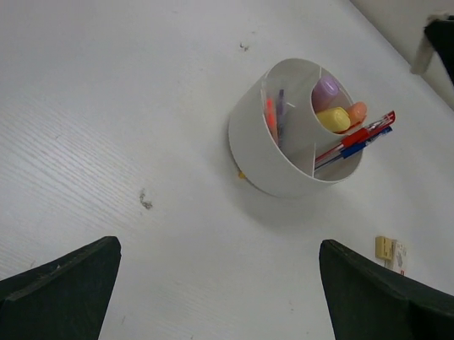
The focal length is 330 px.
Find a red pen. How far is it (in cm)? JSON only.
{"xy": [373, 128], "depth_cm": 36.7}
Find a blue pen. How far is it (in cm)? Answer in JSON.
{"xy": [356, 148], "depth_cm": 37.9}
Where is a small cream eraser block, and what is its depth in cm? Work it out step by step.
Position in the image: (384, 244)
Opposite edges: (384, 237), (384, 259)
Apparent size = 259 − 237 = 22 px
Real size ≈ 3.3 cm
Distance from the camera = focal length × real size ÷ apparent size = 330 × 3.3 ÷ 22 = 49.5 cm
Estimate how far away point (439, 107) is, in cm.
68.7
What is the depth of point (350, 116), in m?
0.32
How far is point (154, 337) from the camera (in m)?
0.32
